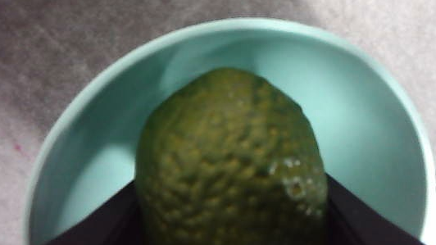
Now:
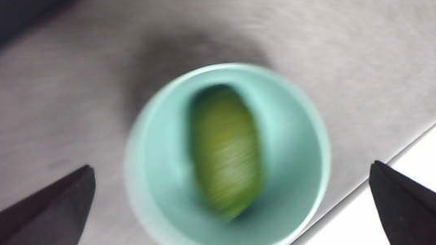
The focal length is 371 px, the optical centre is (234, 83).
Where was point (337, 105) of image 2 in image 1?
[411, 70]
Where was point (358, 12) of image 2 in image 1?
out of view
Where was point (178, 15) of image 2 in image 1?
out of view
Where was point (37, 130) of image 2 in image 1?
out of view
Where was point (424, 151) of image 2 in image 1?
out of view
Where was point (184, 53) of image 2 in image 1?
out of view
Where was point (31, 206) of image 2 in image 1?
on the gripper
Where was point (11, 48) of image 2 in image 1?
out of view
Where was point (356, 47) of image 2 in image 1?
out of view
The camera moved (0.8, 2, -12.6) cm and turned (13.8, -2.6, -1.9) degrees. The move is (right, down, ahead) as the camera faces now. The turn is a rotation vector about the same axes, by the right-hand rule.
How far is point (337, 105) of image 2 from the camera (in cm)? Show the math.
Match in image 1: (411, 70)
Lens distortion: small
Corrected for the turn = (411, 70) rotated by (-13.8, 2.6, 1.9) degrees = (435, 168)
Disparity in x = 435 − 337 = 98 px
Pixels from centre = 435 − 234 = 201 px
Depth = (focal length × move right − pixels from centre × move ahead) ÷ disparity = (371 × 0.8 − 201 × (-12.6)) ÷ 98 = (296.8 − (-2532.6)) ÷ 98 = 2829.4 ÷ 98 = 28.9 cm
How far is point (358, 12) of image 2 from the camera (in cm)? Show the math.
Match in image 1: out of view, so can't triangulate
Depth by eye ≈ 29.2 cm
